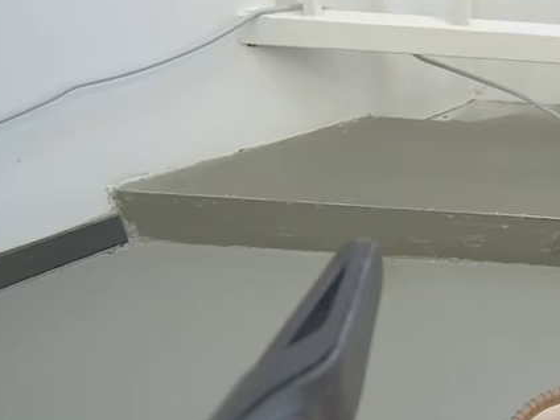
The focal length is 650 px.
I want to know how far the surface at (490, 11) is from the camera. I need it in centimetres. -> about 97.1 cm
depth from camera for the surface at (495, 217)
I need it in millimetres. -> about 744 mm
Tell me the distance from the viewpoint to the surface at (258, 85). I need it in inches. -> about 35.6 in
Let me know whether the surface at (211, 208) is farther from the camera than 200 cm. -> no
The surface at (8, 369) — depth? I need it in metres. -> about 0.771 m
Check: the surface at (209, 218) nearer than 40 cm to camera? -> no
